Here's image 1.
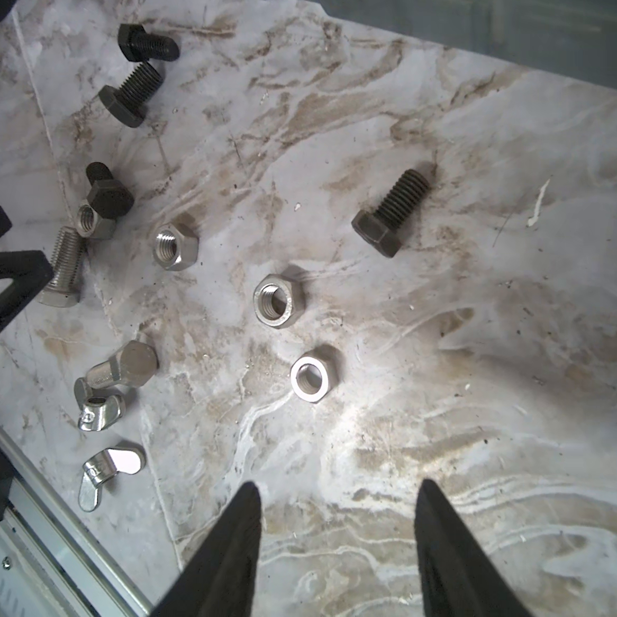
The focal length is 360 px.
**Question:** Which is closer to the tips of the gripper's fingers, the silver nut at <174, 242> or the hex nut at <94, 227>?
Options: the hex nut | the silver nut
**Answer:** the silver nut

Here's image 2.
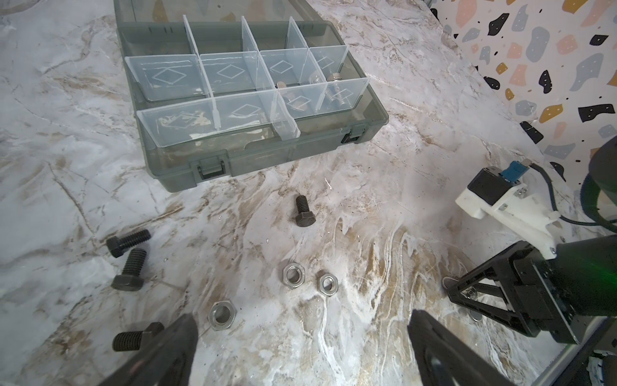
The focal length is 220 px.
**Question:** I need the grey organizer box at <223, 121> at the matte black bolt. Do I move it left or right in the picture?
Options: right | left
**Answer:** left

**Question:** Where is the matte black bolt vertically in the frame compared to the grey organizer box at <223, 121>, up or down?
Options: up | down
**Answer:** down

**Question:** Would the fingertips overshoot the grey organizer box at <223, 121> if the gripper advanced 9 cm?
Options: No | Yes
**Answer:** No

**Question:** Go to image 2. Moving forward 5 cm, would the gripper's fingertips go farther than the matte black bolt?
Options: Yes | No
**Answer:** No

